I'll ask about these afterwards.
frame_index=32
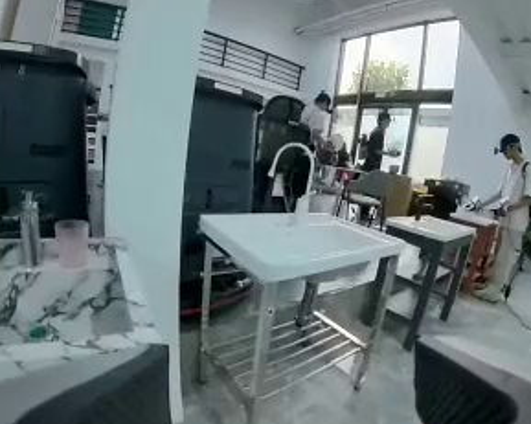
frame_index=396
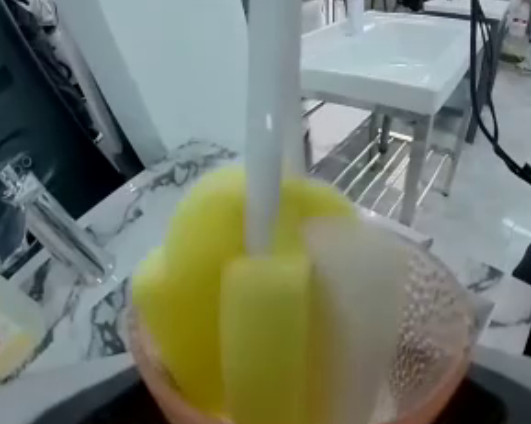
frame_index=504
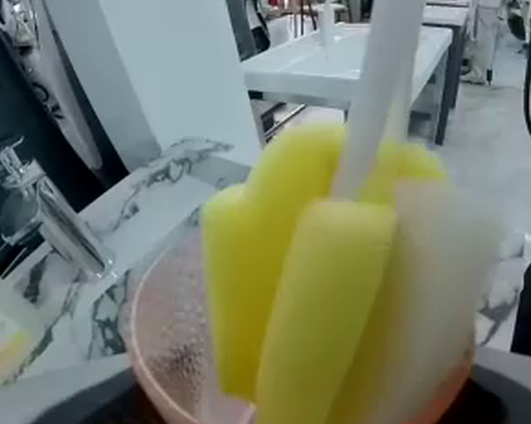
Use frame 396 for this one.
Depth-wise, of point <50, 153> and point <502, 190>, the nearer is point <50, 153>.
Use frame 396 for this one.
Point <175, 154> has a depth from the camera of 0.399 m.
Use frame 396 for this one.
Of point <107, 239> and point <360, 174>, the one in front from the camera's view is point <107, 239>.
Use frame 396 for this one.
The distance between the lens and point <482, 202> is 1.144 m.
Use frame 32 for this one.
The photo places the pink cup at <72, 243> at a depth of 0.567 m.
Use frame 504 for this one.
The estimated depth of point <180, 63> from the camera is 0.388 m.
